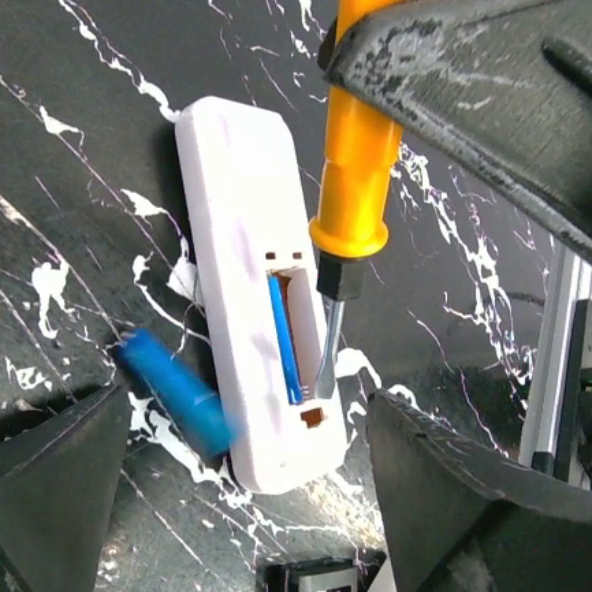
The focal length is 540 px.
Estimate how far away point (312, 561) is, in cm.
19.9
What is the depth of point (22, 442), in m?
0.099
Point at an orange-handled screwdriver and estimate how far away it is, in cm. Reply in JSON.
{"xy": [362, 140], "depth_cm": 10.9}
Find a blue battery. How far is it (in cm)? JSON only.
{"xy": [186, 397], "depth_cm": 16.2}
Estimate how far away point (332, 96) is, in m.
0.107
